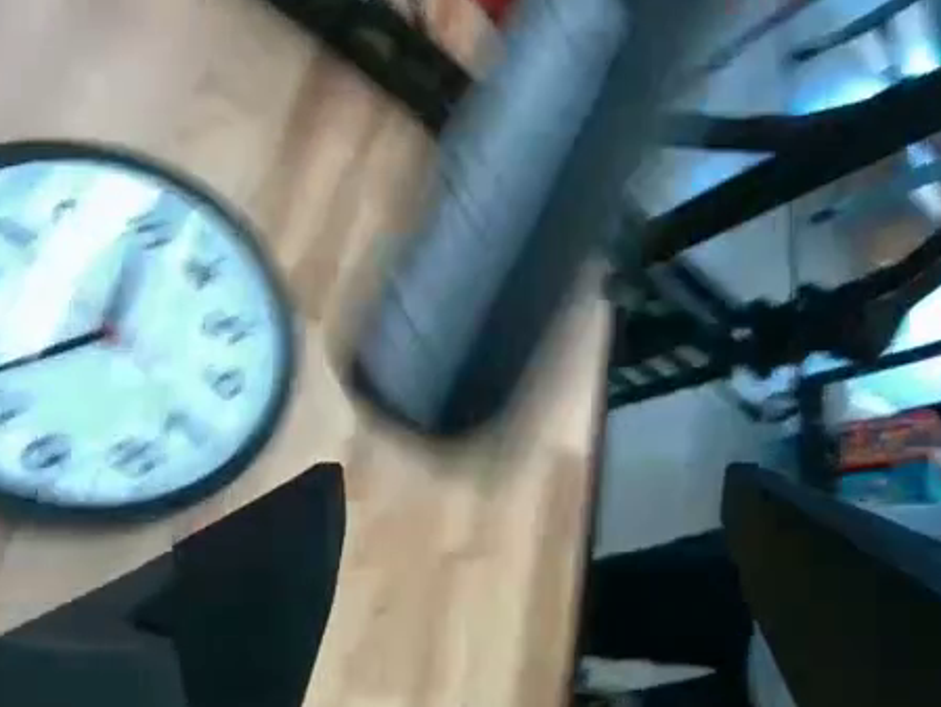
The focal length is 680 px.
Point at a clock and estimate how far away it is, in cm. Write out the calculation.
Position in the image: (80, 326)
Edges: (77, 145), (77, 512)
Span in the image = 512 - 145 = 367 px
Actual span ≈ 19.6 cm
Depth = focal length × actual span / span in the image = 680 × 19.6 / 367 = 36.3 cm
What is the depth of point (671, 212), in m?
0.764
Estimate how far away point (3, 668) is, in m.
0.040
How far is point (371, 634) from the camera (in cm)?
45.6
